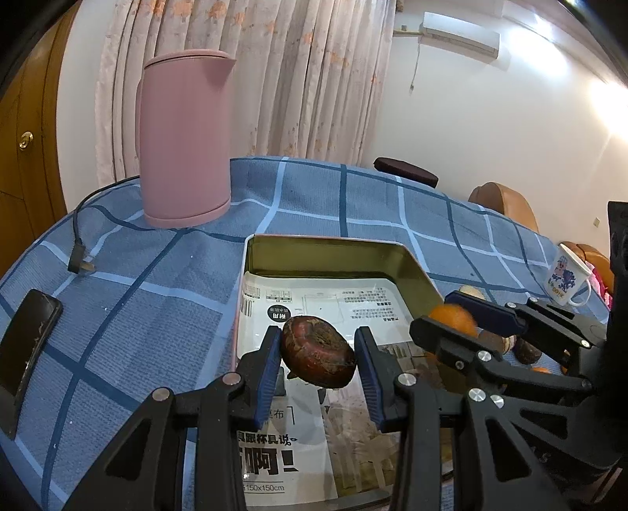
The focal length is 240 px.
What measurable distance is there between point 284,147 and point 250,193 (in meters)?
1.073

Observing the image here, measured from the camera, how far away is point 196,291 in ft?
0.623

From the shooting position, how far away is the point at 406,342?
0.605 ft

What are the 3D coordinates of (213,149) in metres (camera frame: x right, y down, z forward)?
(-0.126, -0.148, 0.250)

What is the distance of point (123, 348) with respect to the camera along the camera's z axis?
0.128 m

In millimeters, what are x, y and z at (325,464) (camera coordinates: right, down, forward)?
(5, 108, 103)

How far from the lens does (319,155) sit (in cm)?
164.8

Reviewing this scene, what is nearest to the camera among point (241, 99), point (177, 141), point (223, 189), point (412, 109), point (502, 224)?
point (177, 141)

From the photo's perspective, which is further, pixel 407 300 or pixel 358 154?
pixel 358 154

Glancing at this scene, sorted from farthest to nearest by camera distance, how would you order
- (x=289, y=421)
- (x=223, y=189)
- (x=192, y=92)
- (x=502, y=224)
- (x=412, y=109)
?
(x=412, y=109) → (x=502, y=224) → (x=223, y=189) → (x=192, y=92) → (x=289, y=421)

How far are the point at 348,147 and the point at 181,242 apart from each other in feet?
6.838

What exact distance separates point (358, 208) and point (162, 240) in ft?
0.929

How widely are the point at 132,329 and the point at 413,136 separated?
268.8cm

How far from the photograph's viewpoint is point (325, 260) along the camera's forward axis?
0.732 ft

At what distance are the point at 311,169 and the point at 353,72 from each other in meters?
1.787

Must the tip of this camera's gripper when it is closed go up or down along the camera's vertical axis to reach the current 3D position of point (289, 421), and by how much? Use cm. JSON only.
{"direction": "down", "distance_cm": 5.3}

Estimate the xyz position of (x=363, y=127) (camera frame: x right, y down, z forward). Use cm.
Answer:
(44.3, -135.8, 196.5)

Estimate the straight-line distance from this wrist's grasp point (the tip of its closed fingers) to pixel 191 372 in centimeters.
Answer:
8.7

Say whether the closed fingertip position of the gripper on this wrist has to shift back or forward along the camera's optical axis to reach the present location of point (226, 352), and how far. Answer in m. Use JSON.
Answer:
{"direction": "forward", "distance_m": 0.023}

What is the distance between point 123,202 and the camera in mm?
275

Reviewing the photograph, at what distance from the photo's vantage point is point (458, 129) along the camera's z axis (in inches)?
71.46

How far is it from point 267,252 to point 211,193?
143mm

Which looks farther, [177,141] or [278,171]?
[278,171]

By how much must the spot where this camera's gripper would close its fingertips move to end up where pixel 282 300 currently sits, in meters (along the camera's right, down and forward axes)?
(-0.028, -0.010, 0.072)

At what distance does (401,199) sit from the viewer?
1.256 ft

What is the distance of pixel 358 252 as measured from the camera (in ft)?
0.730

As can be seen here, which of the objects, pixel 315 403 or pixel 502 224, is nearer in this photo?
pixel 315 403
